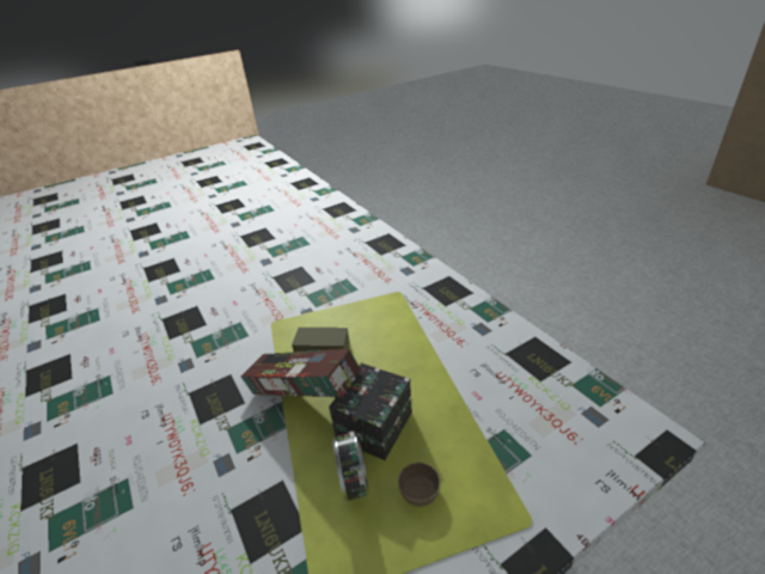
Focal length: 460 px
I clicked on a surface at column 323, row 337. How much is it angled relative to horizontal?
roughly 0°
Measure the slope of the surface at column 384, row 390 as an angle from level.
roughly 0°
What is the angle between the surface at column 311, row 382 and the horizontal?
roughly 88°
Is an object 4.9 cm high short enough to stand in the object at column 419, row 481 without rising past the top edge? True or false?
false
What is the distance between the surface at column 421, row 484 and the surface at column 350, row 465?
roughly 11.8 cm
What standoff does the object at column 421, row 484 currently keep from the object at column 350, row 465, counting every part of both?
roughly 4.0 cm
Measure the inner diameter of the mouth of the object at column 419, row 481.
roughly 5.5 cm
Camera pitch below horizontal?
roughly 36°
